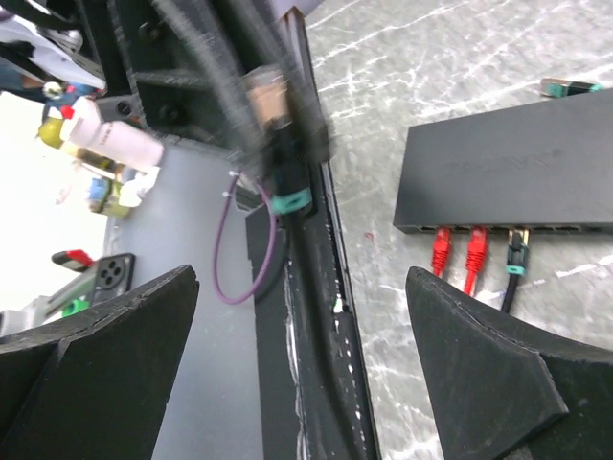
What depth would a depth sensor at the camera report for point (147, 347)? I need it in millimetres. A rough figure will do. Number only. 105
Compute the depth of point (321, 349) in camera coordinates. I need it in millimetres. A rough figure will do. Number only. 366
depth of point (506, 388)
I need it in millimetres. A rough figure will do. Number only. 71
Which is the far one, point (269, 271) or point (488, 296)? point (269, 271)
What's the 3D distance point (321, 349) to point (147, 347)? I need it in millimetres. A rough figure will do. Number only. 279
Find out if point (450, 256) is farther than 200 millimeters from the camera Yes
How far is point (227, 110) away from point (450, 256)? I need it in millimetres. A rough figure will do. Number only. 258
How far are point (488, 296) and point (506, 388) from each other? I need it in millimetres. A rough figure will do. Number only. 239
